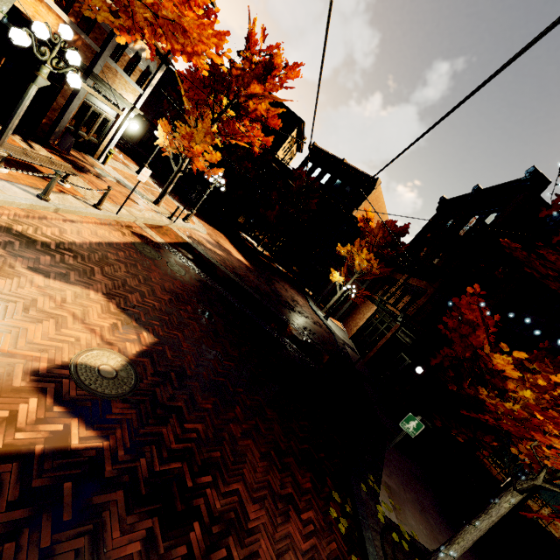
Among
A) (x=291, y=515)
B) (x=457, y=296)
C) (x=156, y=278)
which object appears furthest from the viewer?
(x=457, y=296)

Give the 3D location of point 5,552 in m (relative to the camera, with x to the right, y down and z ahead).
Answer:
(-2.26, 2.24, 2.30)

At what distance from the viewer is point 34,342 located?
4.00 m

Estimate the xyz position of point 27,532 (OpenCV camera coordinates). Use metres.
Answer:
(-2.23, 2.23, 2.47)

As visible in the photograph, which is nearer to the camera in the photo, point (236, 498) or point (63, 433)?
point (63, 433)

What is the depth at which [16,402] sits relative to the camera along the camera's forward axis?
3238 mm

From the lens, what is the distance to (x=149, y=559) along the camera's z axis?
2896mm

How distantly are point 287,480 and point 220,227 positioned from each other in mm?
23444

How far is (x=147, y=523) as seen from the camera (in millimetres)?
3137

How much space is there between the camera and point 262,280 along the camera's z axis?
19188mm

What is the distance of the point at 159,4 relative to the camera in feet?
18.1

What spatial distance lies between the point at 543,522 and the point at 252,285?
1340 centimetres

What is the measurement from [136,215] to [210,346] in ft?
24.0

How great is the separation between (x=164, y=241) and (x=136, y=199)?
3809 millimetres

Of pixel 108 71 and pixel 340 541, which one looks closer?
pixel 340 541

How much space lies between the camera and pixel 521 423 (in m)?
3.54

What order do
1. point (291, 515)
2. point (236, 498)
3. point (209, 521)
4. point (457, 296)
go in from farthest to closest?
point (457, 296) > point (291, 515) > point (236, 498) > point (209, 521)

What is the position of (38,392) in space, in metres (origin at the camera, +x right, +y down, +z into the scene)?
(-3.01, 1.40, 3.49)

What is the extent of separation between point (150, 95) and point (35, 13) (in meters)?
30.0

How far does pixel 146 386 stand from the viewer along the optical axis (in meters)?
4.74

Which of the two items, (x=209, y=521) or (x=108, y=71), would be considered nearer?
(x=209, y=521)

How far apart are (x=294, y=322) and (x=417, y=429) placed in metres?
9.49

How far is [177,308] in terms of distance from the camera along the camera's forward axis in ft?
25.3
